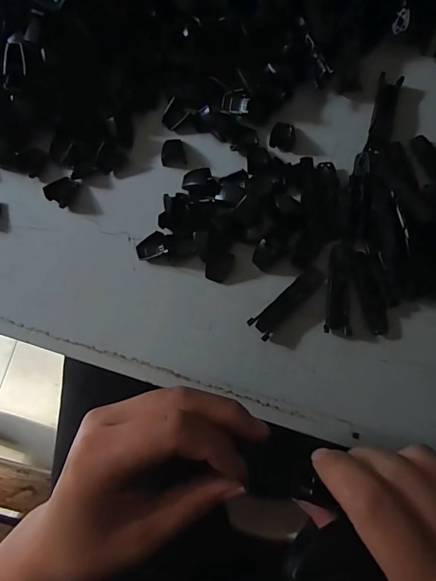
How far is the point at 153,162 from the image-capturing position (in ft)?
1.018

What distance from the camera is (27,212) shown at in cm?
30.7

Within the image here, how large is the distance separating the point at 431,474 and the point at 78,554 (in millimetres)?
156

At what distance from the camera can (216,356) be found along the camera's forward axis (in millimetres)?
286

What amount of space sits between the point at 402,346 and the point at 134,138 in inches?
10.21

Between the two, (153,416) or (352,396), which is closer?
(153,416)

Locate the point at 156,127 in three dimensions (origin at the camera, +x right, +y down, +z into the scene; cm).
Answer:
(-4.9, -13.2, 31.1)

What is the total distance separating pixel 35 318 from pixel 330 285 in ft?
0.719

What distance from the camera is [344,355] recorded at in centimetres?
28.4

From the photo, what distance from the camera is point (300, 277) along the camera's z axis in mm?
291

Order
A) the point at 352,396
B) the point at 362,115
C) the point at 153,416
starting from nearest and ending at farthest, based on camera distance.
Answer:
the point at 153,416 → the point at 352,396 → the point at 362,115

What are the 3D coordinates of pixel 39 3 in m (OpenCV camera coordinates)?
(-0.128, -0.206, 0.271)

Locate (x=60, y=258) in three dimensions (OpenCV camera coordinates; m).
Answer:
(-0.120, -0.025, 0.302)

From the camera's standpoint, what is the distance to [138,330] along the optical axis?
0.290m

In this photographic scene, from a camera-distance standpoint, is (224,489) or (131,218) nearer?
(224,489)

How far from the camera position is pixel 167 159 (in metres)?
0.305

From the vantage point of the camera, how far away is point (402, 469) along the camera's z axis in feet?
0.560

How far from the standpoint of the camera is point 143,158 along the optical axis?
31.1cm

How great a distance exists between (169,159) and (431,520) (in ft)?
0.888

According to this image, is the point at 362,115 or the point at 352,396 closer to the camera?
the point at 352,396

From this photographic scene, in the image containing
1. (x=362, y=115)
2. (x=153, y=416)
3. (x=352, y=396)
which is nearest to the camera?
(x=153, y=416)

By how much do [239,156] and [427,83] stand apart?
0.169 meters

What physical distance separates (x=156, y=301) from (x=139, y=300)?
0.041ft
